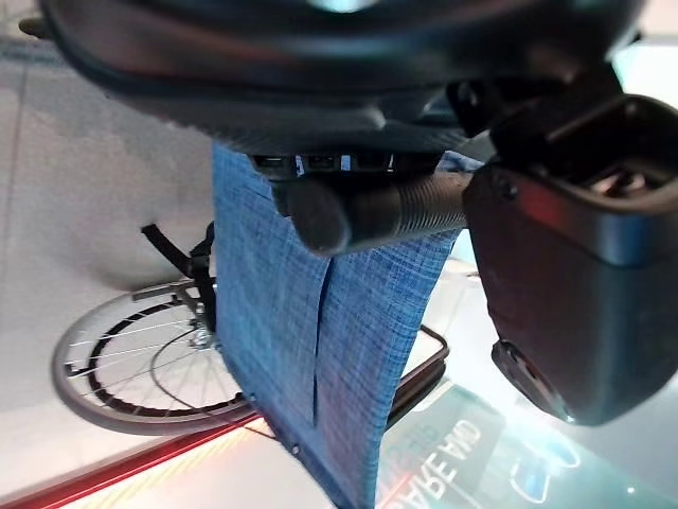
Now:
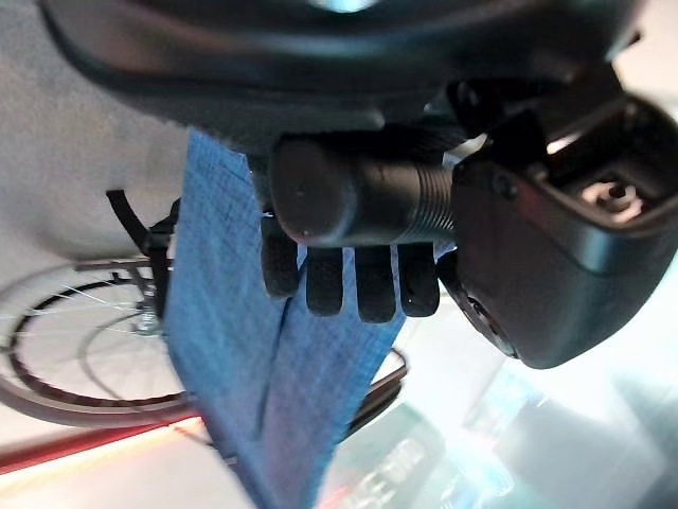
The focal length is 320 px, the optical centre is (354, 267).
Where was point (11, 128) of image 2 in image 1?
[59, 184]
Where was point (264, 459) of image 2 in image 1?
[323, 445]
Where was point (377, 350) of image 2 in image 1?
[406, 332]
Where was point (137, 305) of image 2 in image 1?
[191, 323]
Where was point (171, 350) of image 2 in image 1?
[227, 359]
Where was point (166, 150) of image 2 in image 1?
[193, 178]
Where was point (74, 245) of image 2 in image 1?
[128, 277]
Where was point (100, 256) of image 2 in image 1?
[152, 283]
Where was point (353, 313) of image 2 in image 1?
[379, 302]
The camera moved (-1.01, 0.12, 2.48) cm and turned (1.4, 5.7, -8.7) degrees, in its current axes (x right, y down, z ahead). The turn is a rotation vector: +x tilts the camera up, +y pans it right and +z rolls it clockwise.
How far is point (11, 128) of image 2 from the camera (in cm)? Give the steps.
Match in image 1: (59, 184)
Lens distortion: too large to triangulate
Estimated depth ≈ 51.8 cm
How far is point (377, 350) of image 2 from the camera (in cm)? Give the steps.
Match in image 1: (406, 332)
Lens distortion: small
Corrected for the turn = (406, 332) rotated by (-1.4, -5.7, 8.7) degrees = (363, 344)
Disparity in x = 363 - 377 = -14 px
Pixels from centre = 363 - 354 = 9 px
Depth = (focal length · move right - pixels from centre · move ahead) / disparity = (320 · (-1.01) - 9 · 2.48) / (-14) = (-323.2 - 22.32) / (-14) = -345.52 / (-14) = 24.7 cm
